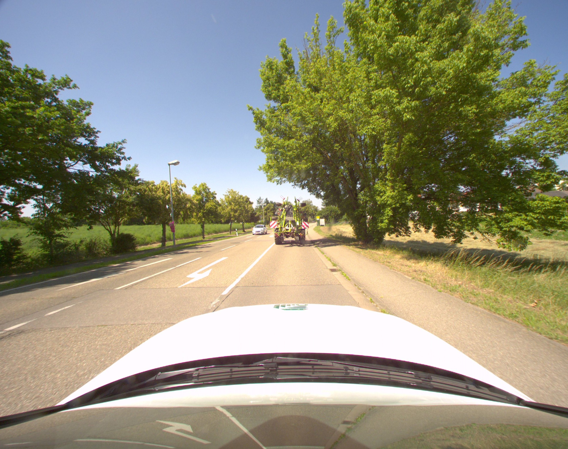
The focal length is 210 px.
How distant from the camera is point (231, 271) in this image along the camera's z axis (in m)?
6.93

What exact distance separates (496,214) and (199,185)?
32.2 meters

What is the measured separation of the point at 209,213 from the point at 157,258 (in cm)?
2212

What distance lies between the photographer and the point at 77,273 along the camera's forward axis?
738 cm

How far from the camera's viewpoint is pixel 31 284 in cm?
604

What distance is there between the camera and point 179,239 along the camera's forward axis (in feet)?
120

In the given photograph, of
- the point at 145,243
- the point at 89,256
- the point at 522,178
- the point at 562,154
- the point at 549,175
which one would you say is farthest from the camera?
the point at 145,243

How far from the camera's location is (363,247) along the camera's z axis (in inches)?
512

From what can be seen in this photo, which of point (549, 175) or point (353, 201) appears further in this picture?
point (353, 201)

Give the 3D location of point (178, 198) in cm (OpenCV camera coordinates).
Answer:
(-1168, -265, 2275)

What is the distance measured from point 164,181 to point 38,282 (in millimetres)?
16944

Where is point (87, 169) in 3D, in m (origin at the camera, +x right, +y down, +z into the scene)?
(-11.21, -2.98, 11.90)

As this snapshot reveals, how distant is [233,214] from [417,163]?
34.9m

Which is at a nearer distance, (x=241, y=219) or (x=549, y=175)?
(x=549, y=175)

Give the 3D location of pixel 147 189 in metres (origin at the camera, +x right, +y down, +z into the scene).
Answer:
(-13.33, -3.20, 20.18)

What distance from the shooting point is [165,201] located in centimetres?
2034

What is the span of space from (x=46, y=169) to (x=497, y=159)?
2219cm

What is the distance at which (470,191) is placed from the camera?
8683mm

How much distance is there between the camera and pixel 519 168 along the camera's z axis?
8.54 meters

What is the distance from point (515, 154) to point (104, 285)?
1397cm

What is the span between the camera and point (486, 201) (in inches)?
345

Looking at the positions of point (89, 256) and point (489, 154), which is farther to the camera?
point (89, 256)

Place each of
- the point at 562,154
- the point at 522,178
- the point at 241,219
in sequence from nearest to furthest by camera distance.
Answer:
the point at 562,154
the point at 522,178
the point at 241,219
